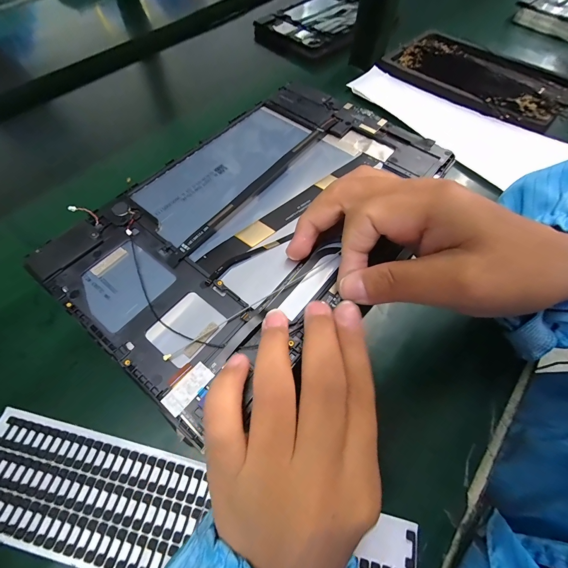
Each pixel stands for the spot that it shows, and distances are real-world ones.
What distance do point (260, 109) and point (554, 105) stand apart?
422mm

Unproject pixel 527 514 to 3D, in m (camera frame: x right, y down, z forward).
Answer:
(0.153, 0.145, 0.185)

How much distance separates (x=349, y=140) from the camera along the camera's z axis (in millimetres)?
217

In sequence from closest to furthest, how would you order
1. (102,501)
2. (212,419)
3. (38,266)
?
(212,419) < (38,266) < (102,501)

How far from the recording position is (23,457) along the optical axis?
20.9cm

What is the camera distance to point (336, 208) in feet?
0.490

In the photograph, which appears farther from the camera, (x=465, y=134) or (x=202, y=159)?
(x=465, y=134)

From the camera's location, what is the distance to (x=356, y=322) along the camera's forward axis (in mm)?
132

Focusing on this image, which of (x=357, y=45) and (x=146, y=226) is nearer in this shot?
(x=146, y=226)

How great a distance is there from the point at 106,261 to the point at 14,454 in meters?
0.170

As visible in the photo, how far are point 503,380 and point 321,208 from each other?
207 mm

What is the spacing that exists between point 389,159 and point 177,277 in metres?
0.161

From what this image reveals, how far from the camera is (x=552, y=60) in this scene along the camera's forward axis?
0.545 metres

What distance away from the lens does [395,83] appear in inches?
17.84

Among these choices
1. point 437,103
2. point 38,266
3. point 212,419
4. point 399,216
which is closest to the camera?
point 212,419

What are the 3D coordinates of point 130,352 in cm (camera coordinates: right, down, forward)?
(-7.2, 3.2, 13.9)

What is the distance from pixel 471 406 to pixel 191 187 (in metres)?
0.269

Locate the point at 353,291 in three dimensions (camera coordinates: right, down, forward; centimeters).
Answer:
(3.2, 0.4, 13.8)

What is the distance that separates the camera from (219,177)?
0.648 ft

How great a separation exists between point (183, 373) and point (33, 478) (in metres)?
0.173

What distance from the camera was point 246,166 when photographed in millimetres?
202

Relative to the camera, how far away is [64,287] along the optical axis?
0.155 meters

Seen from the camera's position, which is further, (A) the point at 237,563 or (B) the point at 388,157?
(B) the point at 388,157
